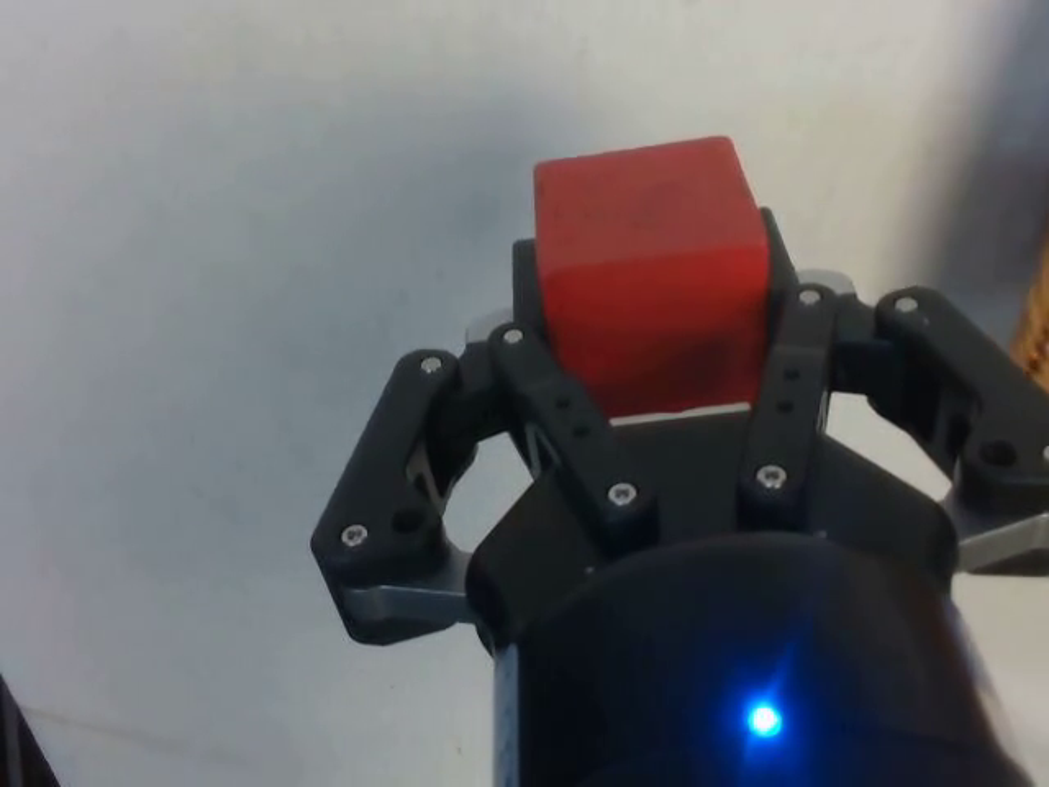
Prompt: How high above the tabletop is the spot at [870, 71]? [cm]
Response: about 0 cm

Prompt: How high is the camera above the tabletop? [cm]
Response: about 33 cm

